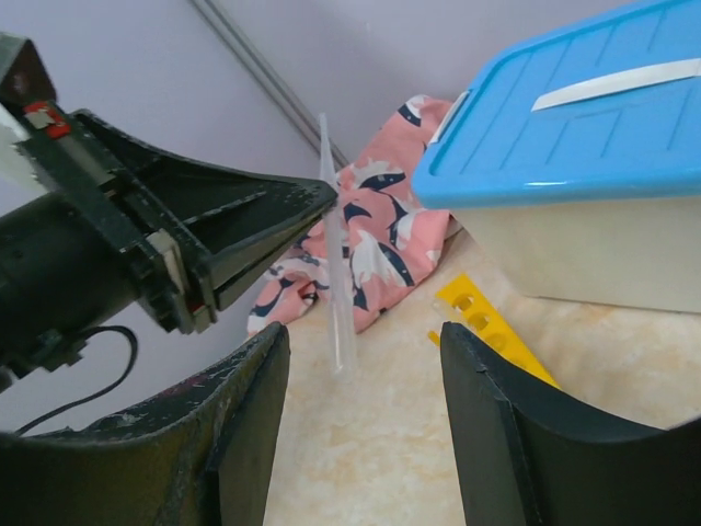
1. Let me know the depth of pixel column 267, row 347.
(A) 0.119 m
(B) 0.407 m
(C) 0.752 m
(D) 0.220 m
(A) 0.119 m
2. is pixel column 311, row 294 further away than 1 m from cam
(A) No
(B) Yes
(A) No
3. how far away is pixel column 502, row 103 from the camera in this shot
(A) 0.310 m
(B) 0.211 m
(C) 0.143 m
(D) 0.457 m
(D) 0.457 m
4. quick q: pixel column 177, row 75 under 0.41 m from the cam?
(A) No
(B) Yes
(A) No
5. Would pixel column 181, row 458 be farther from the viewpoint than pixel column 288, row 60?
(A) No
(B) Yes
(A) No
